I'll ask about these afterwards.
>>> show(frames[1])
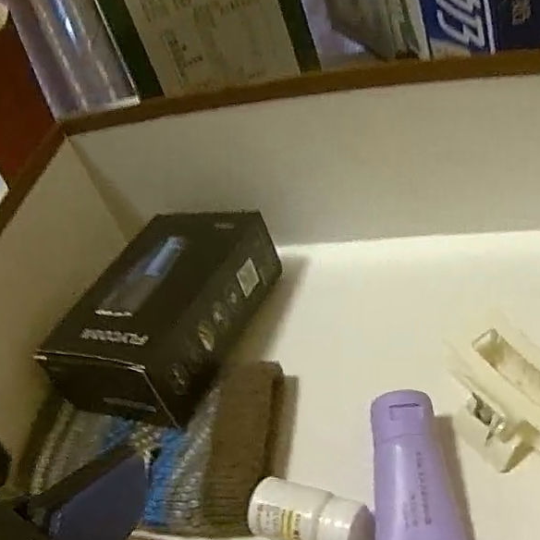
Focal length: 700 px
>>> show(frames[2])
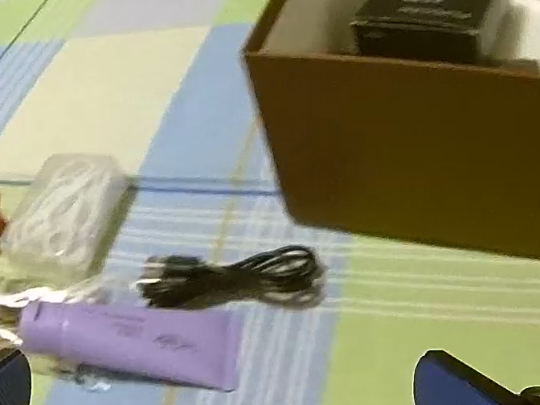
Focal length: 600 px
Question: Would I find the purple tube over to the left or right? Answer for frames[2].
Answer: Left.

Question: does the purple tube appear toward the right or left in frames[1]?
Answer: Right.

